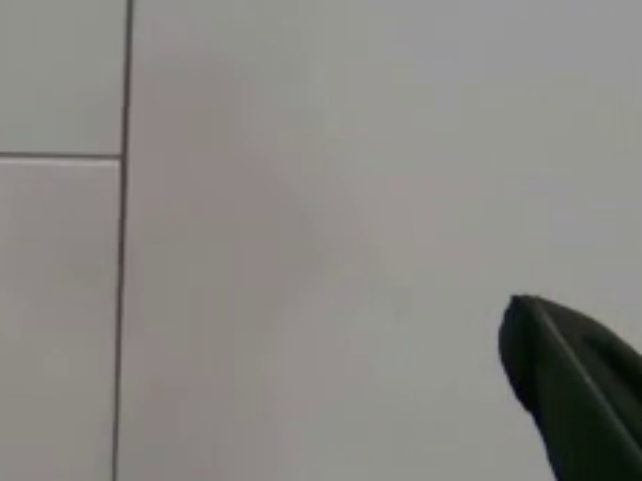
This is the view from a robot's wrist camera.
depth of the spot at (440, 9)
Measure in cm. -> 35.8 centimeters
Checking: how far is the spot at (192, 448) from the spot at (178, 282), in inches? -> 4.9 inches
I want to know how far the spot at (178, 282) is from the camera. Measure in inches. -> 16.6 inches
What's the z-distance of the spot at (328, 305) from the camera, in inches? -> 17.5 inches
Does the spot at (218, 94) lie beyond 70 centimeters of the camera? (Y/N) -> N
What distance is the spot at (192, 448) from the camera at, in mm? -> 499 millimeters
